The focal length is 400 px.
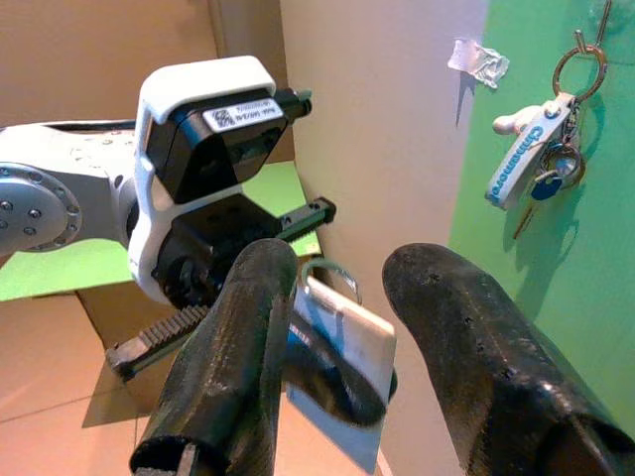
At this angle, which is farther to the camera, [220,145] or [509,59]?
[509,59]

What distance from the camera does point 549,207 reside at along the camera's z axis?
0.879 feet

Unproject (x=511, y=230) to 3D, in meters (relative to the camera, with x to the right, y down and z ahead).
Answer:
(0.151, 0.000, 0.308)

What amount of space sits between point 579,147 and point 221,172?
220 mm

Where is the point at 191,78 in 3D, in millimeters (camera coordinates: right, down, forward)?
(-41, -50, 130)

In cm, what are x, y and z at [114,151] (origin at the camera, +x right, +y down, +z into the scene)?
(-11.1, -4.3, 21.5)

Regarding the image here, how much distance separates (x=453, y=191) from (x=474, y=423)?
35.1 centimetres

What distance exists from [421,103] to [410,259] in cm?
37.2

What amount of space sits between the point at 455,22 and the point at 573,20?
0.133 metres

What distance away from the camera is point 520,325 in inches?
2.52

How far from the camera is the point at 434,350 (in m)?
0.078

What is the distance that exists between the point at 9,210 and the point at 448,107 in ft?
1.146

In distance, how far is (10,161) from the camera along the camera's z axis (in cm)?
19.7

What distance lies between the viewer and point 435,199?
431 mm

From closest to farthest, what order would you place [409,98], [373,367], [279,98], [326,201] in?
[373,367] → [279,98] → [326,201] → [409,98]

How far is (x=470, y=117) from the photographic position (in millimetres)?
344

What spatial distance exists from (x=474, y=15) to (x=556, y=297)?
0.228 meters

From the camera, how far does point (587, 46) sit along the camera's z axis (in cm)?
22.0

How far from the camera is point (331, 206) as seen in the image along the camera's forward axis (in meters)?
0.198

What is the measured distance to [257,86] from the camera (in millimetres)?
138

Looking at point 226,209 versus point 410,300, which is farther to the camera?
point 226,209

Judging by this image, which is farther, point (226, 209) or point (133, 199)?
point (133, 199)

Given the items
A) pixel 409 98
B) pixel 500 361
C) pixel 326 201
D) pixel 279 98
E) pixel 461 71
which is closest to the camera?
pixel 500 361
